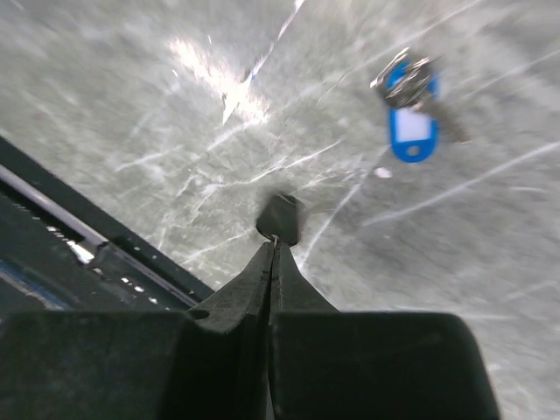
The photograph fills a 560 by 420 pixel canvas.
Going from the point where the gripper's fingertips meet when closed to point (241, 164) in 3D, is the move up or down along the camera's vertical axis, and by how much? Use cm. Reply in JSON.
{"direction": "up", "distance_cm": 4.3}

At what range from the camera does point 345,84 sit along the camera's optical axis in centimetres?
16.8

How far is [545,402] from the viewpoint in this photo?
8.80 inches

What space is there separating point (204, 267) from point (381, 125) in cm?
14.3

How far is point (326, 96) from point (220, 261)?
0.402ft

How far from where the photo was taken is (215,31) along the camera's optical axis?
0.169m

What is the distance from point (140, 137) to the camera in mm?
200

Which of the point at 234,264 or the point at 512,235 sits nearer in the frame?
the point at 512,235

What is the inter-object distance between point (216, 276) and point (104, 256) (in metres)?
0.085

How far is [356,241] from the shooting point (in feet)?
0.660

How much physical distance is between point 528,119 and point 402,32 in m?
0.072

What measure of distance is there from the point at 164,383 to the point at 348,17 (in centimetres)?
16.8

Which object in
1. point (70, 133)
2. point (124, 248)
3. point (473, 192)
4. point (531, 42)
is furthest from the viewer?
point (124, 248)

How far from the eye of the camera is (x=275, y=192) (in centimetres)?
19.8

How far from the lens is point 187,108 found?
0.188 meters

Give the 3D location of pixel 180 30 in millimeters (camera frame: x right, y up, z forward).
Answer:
(-53, 90, 172)

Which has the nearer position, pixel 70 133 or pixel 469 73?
pixel 469 73

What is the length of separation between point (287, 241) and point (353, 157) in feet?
0.203

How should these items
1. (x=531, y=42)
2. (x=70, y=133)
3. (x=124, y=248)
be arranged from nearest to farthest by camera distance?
(x=531, y=42) < (x=70, y=133) < (x=124, y=248)

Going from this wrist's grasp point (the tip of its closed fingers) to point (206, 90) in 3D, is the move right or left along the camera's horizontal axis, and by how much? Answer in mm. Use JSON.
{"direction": "left", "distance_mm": 37}

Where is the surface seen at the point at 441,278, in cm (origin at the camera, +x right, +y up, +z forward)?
(9.1, -4.1, 20.1)

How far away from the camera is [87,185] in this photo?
22.1 centimetres

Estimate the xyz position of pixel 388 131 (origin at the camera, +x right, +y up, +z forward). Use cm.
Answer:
(5.1, 3.9, 17.4)

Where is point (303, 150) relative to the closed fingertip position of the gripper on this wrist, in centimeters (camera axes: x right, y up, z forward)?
(1.4, 5.0, 3.6)

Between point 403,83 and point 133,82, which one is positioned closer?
point 403,83

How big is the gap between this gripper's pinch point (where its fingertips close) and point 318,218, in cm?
5.7

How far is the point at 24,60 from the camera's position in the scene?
19.4 cm
